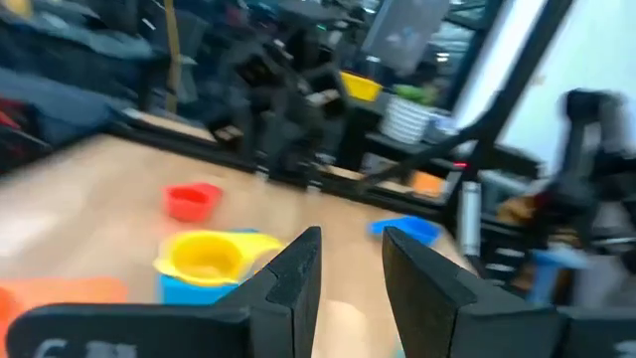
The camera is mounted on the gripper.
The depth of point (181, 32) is 248.9 centimetres.
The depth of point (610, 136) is 64.6 centimetres.
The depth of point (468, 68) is 333.9 centimetres.
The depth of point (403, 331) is 8.5 centimetres.
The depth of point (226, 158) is 64.9 centimetres.
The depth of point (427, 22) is 115.6 centimetres.
